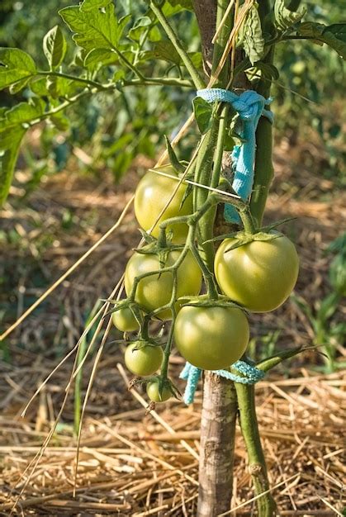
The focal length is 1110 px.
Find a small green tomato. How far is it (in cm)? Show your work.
Position in the image: (143, 358)
Edge pixels: (125, 356), (162, 360)
Span in the image = √((162 − 125)² + (360 − 356)²) = 37 px
Real span ≈ 3.0 cm
Distance = focal length × real span ÷ span in the image = 1110 × 3.0 ÷ 37 = 90.0 cm
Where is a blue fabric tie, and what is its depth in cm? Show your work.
Position in the image: (248, 133)
Edge pixels: (239, 220), (241, 93)
Span in the image = √((241 − 239)² + (220 − 93)²) = 127 px
Real span ≈ 11.3 cm
Distance = focal length × real span ÷ span in the image = 1110 × 11.3 ÷ 127 = 98.8 cm
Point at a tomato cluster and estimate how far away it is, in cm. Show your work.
Position in the image: (182, 284)
Edge pixels: (165, 400), (185, 185)
Span in the image = √((185 − 165)² + (400 − 185)²) = 216 px
Real span ≈ 17.3 cm
Distance = focal length × real span ÷ span in the image = 1110 × 17.3 ÷ 216 = 88.9 cm
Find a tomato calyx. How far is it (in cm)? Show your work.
Position in the image: (253, 236)
Edge pixels: (203, 243), (296, 218)
Span in the image = √((296 − 203)² + (243 − 218)²) = 96 px
Real span ≈ 7.7 cm
Distance = focal length × real span ÷ span in the image = 1110 × 7.7 ÷ 96 = 89.0 cm
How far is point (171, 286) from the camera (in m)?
0.889
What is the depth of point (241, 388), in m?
1.061
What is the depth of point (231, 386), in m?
1.084
